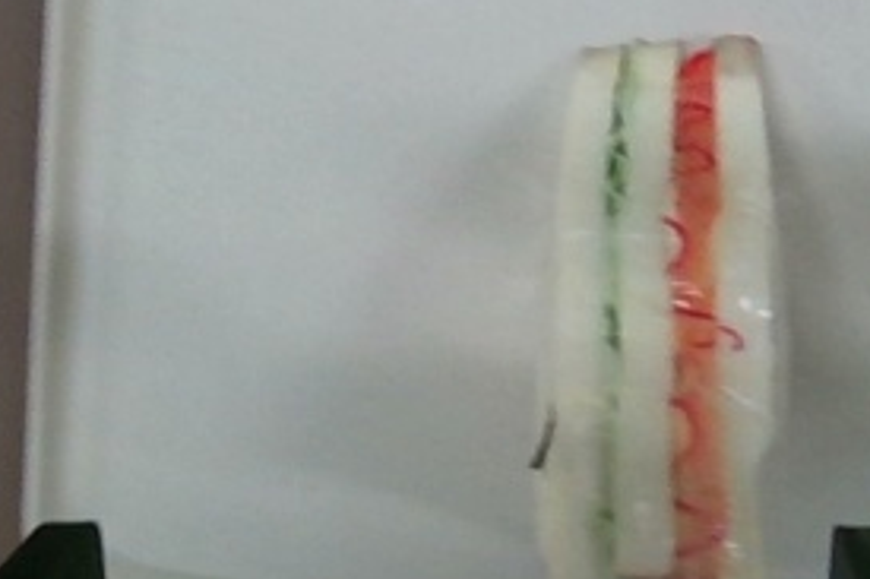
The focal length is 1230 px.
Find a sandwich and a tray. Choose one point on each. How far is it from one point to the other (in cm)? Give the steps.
Sandwich: pixel (665, 343), depth ≈ 28.1 cm
Tray: pixel (311, 71), depth ≈ 33.8 cm
Gap across the image ≈ 11.4 cm
Depth gap = 33.8 − 28.1 = 5.7 cm
Distance = √(gap across the image² + depth gap²) = √(11.4² + 5.7²) = 12.7 cm
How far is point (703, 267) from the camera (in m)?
0.286
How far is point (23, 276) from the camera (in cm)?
36.0
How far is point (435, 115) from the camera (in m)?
0.337
